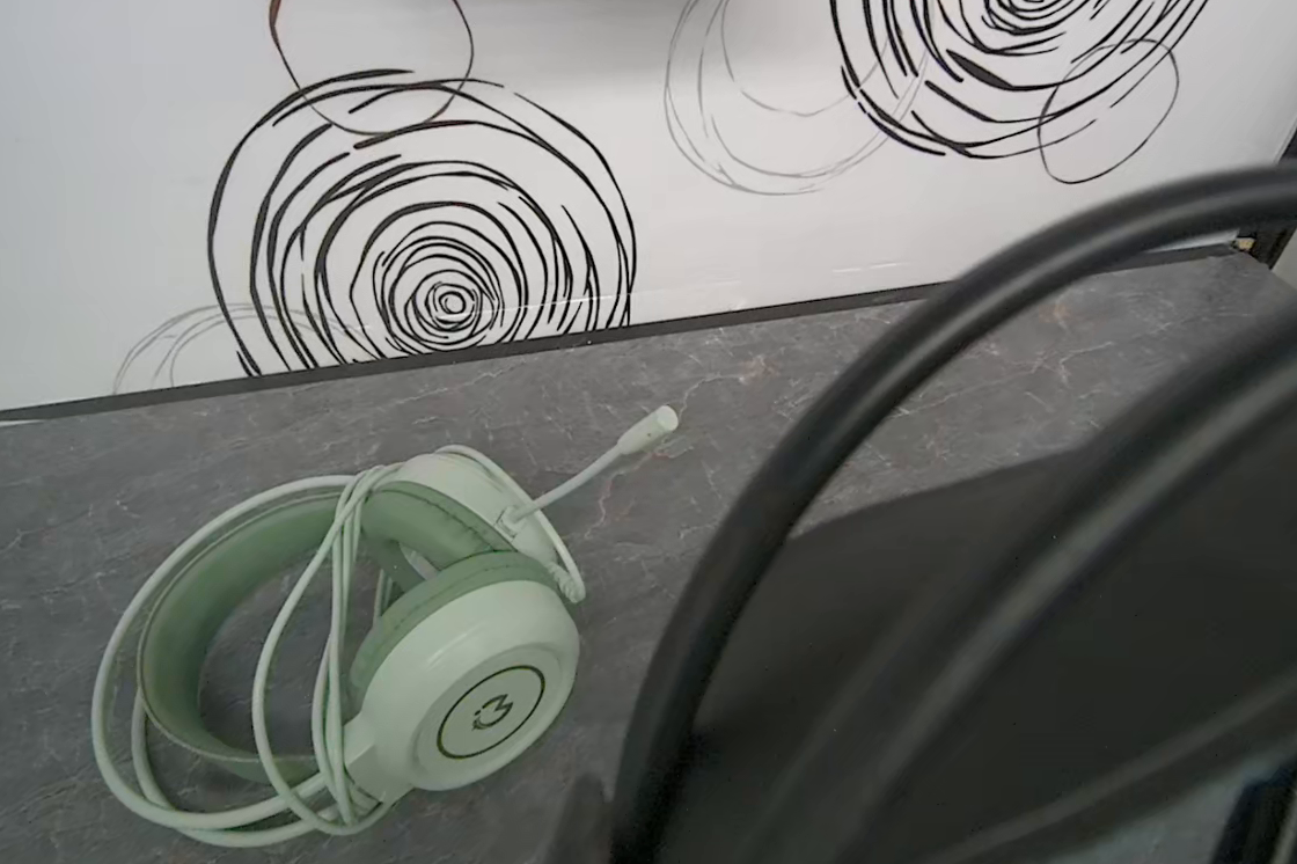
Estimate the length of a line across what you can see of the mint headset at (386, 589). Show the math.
Actual size ≈ 14.4 cm
Edges: (360, 473), (432, 789)
Size in the image = √((432 − 360)² + (789 − 473)²) = 324 px
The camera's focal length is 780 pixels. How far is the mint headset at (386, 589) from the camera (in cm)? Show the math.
Depth = focal length × actual size / size in the image = 780 × 14.4 / 324 = 34.7 cm
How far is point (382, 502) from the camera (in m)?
0.382
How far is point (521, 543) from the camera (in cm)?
37.3
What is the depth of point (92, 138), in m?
0.497
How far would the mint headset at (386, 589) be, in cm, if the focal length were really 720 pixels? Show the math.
Depth = focal length × actual size / size in the image = 720 × 14.4 / 324 = 32.0 cm
